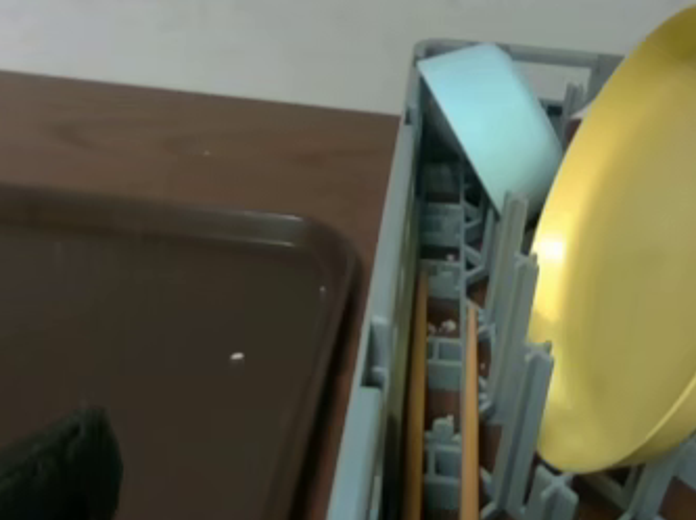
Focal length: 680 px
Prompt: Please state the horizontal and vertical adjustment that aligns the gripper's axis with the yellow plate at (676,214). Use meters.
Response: 0.097 meters right, 0.045 meters down.

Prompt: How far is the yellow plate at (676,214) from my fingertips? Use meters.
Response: About 0.213 meters.

